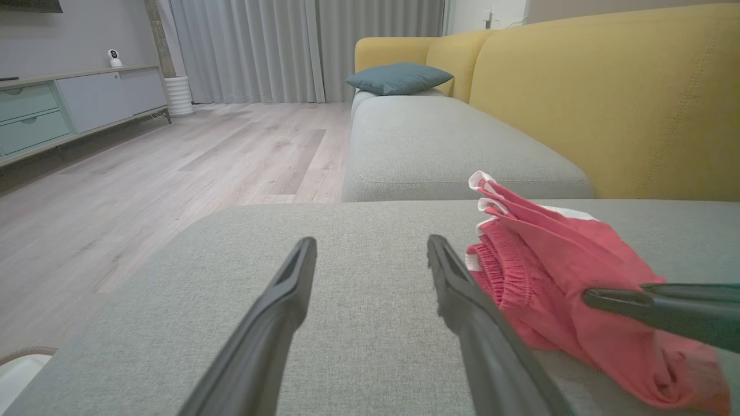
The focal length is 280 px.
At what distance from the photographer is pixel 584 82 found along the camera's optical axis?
0.687 m

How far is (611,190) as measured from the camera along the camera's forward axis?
0.616 metres

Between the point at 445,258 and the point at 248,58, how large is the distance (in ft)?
13.011

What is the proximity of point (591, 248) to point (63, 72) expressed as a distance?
9.935 feet

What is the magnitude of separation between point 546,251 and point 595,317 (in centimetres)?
4.5

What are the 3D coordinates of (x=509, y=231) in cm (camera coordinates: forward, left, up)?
(20.3, -10.1, -0.8)

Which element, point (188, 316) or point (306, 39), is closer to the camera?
point (188, 316)

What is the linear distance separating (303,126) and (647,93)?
225.9cm

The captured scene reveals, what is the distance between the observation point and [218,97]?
3460mm

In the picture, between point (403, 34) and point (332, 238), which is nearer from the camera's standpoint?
point (332, 238)

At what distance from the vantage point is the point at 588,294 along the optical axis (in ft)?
0.511

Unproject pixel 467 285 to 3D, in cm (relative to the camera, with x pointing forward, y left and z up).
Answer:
(8.0, -2.8, -1.9)

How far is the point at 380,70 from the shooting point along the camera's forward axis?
1658 millimetres

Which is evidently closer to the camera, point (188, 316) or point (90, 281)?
point (188, 316)

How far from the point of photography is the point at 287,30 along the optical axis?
3108 mm

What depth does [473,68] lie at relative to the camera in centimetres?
145.0

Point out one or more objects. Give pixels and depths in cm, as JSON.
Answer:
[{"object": "blue pillow", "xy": [399, 78], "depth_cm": 154.8}, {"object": "garment", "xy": [555, 260], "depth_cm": 17.6}]

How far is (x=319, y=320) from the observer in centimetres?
23.6
